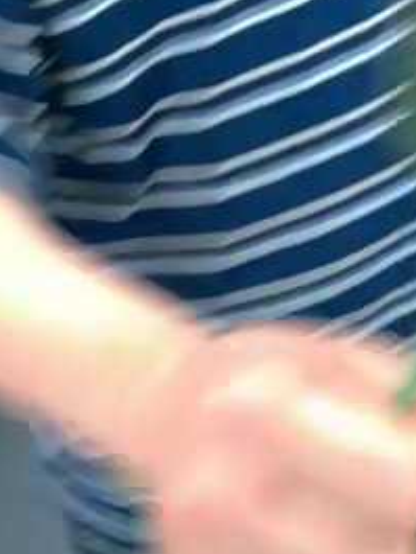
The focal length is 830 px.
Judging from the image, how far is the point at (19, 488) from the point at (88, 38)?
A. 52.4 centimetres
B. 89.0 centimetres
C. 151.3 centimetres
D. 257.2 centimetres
C.
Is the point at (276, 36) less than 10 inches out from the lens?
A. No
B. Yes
A.
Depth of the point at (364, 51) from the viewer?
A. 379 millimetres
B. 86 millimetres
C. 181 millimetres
A.
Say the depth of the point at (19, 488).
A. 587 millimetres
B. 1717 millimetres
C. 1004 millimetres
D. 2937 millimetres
B.
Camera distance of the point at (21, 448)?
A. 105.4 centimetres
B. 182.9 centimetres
B.
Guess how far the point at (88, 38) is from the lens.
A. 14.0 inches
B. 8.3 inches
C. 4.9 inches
A.
